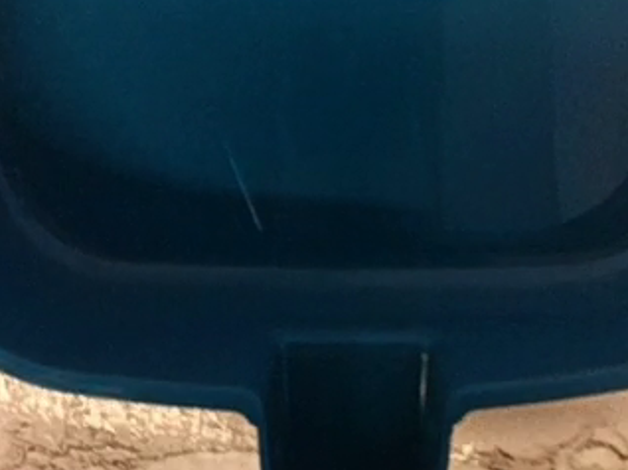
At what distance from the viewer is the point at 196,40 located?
8.9cm

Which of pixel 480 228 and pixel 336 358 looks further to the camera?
pixel 480 228

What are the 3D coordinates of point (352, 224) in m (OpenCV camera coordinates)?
(0.005, -0.001, 0.092)

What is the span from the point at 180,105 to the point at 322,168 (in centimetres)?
2.1

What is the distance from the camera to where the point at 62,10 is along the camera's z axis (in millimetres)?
85

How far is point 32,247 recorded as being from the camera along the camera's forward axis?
81mm

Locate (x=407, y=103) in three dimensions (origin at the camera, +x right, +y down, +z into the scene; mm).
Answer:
(13, -18, 90)

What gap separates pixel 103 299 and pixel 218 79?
3.3cm

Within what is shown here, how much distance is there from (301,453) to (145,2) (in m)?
0.061

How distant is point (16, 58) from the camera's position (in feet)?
0.271

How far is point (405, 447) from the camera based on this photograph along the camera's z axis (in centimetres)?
7.0

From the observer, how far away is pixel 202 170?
0.300 ft

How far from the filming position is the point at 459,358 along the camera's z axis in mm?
68

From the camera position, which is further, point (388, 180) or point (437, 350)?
point (388, 180)

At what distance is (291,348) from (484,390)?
0.065 ft

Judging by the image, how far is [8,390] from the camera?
129 millimetres

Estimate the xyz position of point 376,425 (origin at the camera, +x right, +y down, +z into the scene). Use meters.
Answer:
(0.006, 0.020, 0.069)

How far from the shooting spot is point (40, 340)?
0.069 meters

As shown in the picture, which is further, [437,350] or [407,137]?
[407,137]

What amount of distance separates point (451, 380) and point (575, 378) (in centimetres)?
1.2
